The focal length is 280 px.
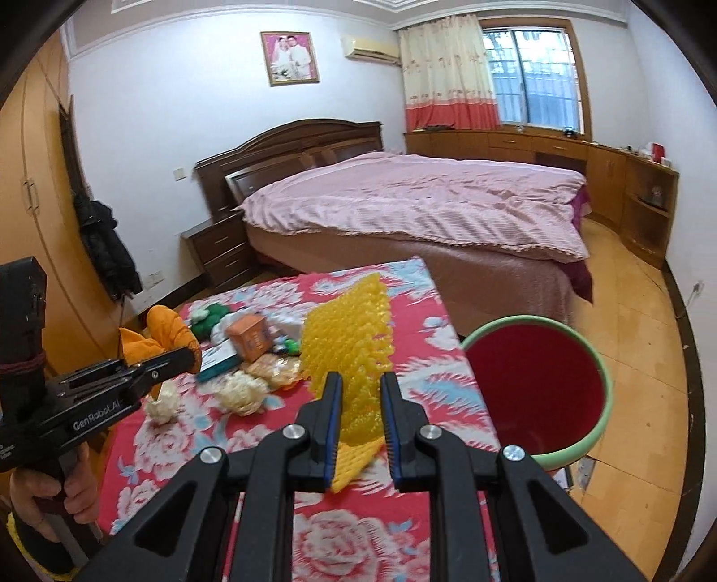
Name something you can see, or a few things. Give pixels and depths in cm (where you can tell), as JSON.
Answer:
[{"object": "yellow foam fruit net", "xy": [350, 340]}, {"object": "orange wrapper", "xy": [164, 331], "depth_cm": 16.4}, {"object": "clear snack bag", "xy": [274, 370]}]

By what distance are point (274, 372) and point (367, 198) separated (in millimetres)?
1078

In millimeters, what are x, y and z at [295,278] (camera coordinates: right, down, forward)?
(-134, -70, 570)

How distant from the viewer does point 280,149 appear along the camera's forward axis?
6.639ft

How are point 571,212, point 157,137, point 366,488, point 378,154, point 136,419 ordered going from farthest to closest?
point 378,154 > point 157,137 > point 571,212 > point 136,419 > point 366,488

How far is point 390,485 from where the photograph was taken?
20.9 centimetres

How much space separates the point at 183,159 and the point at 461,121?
293.1cm

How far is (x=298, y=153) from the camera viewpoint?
2120 millimetres

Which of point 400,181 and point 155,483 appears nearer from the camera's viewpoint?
point 155,483

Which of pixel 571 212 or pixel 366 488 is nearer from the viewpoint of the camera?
pixel 366 488

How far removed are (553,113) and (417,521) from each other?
3760mm

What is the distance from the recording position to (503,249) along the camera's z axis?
2.247 ft

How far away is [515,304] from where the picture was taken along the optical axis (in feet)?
2.289

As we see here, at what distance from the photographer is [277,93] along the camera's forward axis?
1798 mm

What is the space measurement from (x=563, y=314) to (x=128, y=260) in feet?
6.540

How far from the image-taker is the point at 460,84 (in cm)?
223.7

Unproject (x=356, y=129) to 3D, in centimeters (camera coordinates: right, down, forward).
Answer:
(-3.2, -194.1, 246.7)

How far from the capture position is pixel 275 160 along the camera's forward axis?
6.543 feet
